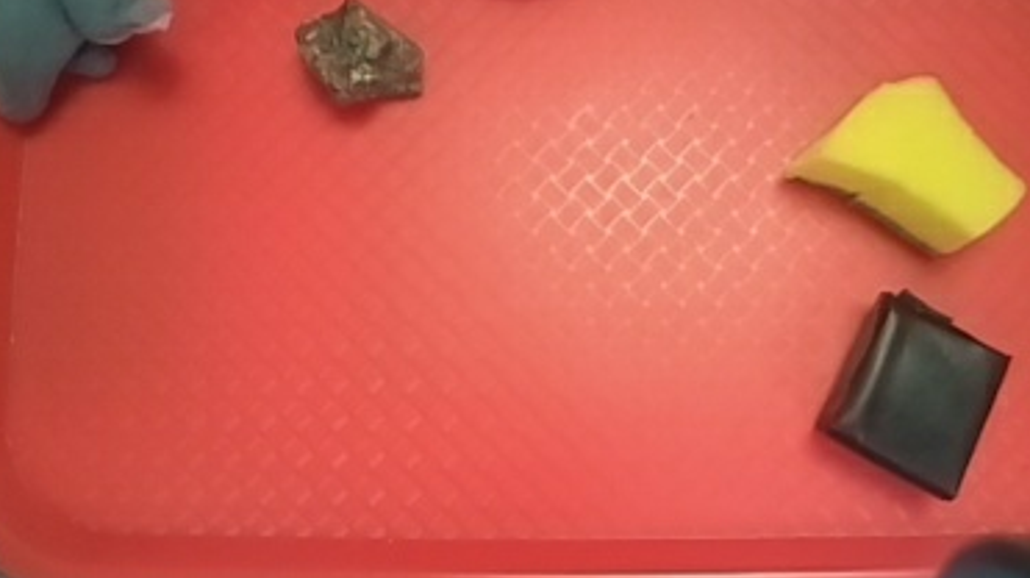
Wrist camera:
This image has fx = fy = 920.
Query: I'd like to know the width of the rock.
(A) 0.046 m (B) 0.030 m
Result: B
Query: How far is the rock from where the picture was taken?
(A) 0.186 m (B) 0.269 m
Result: B
